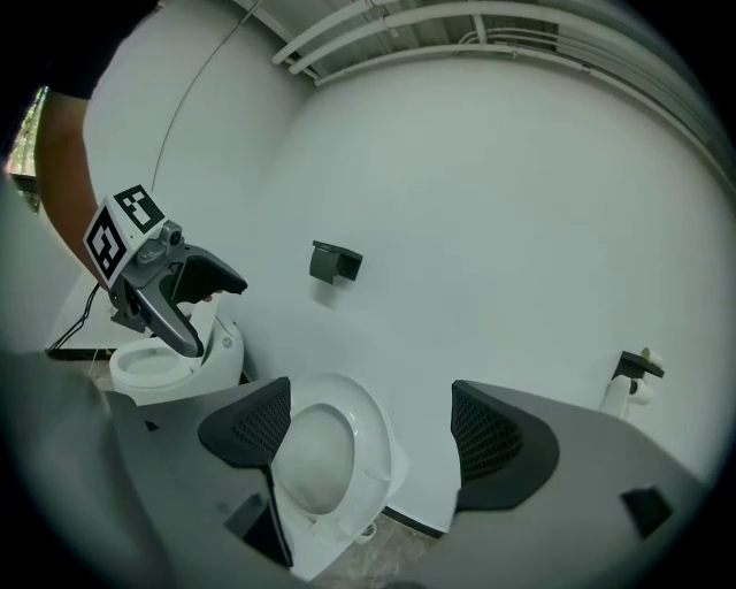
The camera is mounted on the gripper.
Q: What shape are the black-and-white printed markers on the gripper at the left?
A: Square
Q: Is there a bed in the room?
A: No
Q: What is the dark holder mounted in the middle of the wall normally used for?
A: Holding toilet paper
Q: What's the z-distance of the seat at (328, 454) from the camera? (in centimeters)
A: 30
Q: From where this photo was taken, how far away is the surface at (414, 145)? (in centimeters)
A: 55
